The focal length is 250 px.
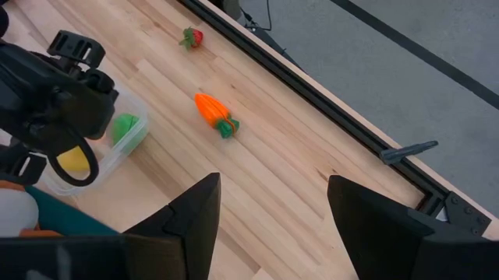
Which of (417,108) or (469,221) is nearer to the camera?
(469,221)

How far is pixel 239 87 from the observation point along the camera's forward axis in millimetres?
451

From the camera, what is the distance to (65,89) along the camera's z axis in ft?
0.620

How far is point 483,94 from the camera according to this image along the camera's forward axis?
1.282 meters

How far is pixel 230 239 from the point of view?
0.380m

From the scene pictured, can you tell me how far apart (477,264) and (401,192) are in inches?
15.67

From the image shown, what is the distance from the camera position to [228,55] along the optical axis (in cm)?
47.1

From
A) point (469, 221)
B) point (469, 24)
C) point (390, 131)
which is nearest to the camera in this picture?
point (469, 221)

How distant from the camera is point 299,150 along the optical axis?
41.5 cm

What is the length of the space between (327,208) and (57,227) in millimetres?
421

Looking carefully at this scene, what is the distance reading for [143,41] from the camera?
48.9 cm

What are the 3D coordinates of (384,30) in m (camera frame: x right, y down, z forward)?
(0.771, -0.629, 1.417)

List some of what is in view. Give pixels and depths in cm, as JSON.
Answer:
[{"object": "dark frame rail", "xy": [312, 93], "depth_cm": 42.9}, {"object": "bare desk", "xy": [257, 179], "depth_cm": 40.4}, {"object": "container", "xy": [129, 144], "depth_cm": 37.1}, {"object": "carrot", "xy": [214, 113], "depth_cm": 40.3}]

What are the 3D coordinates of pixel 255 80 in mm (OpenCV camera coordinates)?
(14, -111, 454)

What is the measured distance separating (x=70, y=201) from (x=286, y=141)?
363mm

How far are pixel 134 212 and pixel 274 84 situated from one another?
315 millimetres

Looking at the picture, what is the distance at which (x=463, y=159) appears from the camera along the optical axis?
3.938 ft

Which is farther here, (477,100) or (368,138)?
(477,100)
